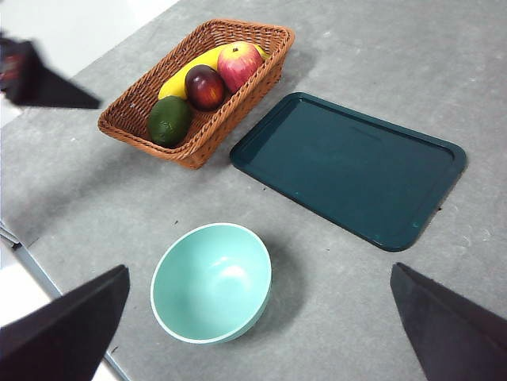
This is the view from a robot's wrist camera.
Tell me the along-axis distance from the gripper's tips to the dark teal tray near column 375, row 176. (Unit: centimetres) Approx. 30.1 centimetres.
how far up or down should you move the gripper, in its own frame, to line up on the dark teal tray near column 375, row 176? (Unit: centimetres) Down by 6.9 centimetres.
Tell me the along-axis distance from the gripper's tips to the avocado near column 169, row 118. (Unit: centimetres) Approx. 38.8 centimetres.
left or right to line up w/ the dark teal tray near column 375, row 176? Right.
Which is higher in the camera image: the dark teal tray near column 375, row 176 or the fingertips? The dark teal tray near column 375, row 176.
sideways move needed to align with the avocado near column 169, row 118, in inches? Left by 4.8 inches.
